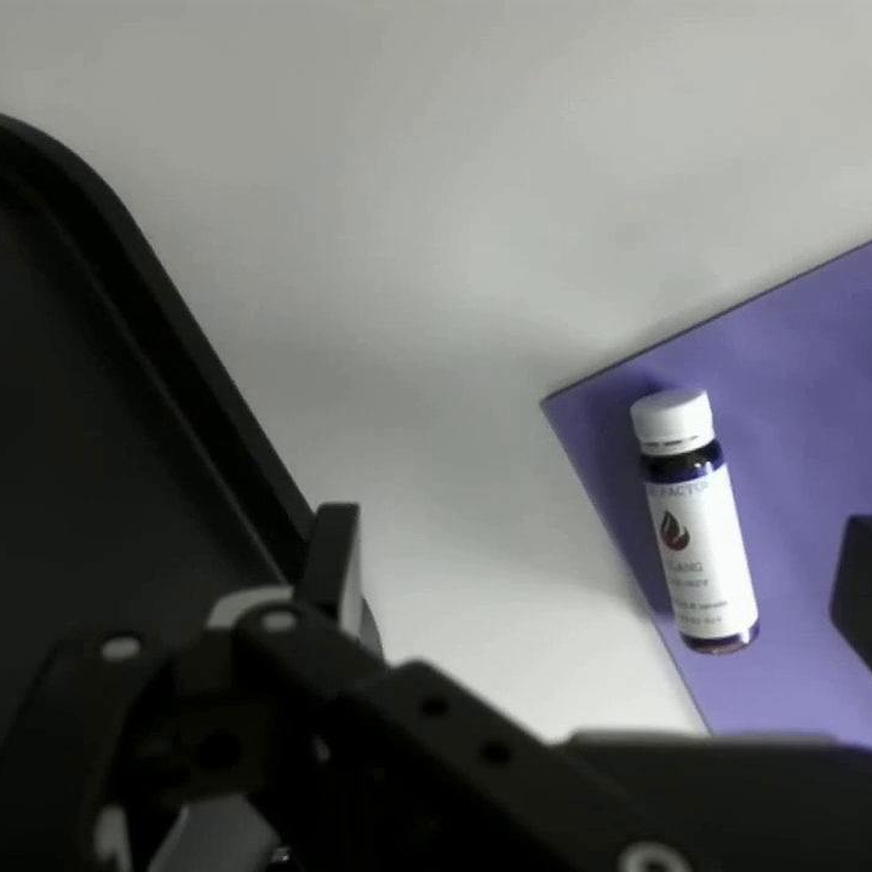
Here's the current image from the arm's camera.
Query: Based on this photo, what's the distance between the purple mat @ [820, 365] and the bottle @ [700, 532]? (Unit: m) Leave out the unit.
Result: 0.060
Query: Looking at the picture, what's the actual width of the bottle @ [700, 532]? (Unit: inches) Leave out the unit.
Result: 0.9
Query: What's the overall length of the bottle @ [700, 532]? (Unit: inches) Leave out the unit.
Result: 3.1
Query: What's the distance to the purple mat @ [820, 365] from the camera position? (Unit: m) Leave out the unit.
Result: 0.254
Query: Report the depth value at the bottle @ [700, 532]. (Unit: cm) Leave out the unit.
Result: 24.8
